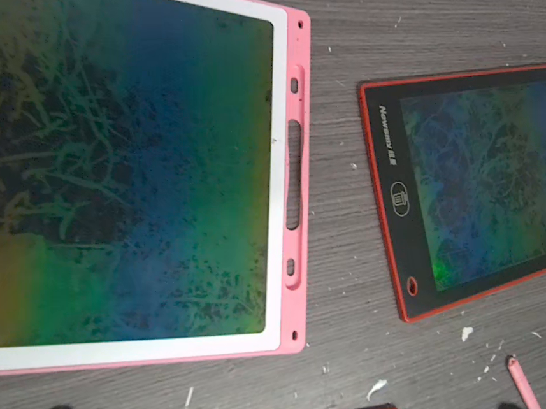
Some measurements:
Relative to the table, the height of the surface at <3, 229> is 0.00 meters.
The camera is 0.23 meters above the table.
